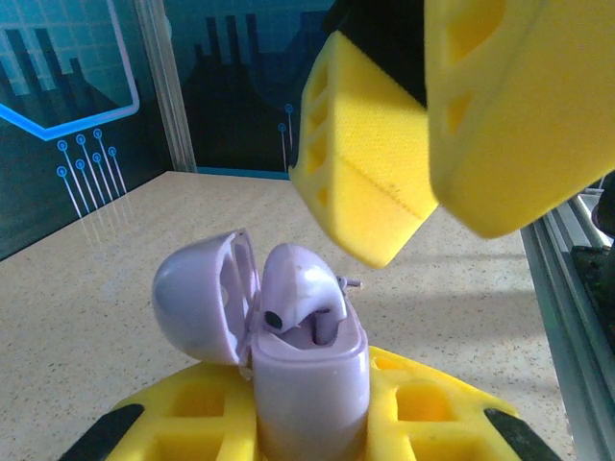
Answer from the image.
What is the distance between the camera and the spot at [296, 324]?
The spot at [296, 324] sits about 6.4 cm away.
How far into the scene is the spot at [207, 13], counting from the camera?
Close to 71.1 cm.
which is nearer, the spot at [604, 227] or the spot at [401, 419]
That would be the spot at [401, 419].
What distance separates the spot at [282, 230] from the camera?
It's roughly 57.1 cm from the lens.
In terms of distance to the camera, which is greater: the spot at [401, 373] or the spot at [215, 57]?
The spot at [215, 57].
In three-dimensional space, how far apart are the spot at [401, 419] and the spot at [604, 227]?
They're about 38.6 cm apart.
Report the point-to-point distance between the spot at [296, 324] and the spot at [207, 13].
About 80.0 cm, straight-line.
